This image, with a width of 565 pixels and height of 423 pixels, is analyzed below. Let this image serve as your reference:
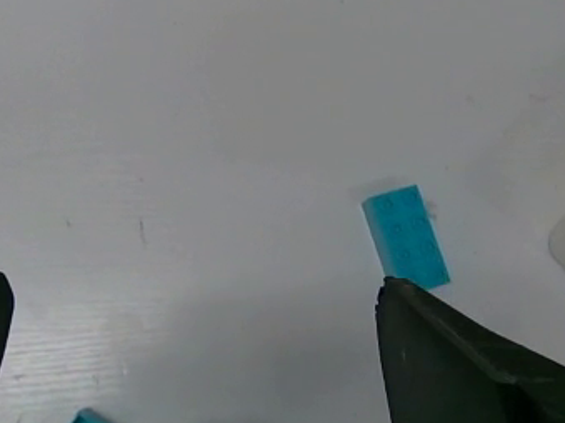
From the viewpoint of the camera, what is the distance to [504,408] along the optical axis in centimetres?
8.3

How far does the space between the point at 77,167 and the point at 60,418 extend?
0.15m

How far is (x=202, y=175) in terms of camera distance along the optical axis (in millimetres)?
411

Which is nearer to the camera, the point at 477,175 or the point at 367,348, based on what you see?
the point at 367,348

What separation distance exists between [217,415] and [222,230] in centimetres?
11.1

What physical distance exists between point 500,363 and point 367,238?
32.5cm

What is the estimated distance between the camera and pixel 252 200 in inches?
16.25

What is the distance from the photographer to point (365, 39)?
44.7cm

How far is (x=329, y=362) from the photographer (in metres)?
0.40

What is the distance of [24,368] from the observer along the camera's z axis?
371 mm

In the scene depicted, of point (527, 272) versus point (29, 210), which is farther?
point (527, 272)

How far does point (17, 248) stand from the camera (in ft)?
1.26

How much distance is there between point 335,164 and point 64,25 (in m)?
0.20

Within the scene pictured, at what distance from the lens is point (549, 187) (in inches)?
17.56

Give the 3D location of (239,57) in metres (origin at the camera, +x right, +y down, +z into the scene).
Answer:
(-0.029, -0.101, 0.431)

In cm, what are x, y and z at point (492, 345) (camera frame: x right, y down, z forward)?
(3.2, 2.1, 10.4)

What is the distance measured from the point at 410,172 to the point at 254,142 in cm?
10.3

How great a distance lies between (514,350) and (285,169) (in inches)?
12.74

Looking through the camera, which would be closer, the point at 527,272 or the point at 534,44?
the point at 527,272

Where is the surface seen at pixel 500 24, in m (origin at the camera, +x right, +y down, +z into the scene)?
(0.148, -0.128, 0.465)

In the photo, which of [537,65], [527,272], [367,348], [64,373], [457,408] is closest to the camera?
[457,408]

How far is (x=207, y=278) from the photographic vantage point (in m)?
0.40

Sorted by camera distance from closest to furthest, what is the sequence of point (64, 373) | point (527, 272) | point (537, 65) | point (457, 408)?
1. point (457, 408)
2. point (64, 373)
3. point (527, 272)
4. point (537, 65)
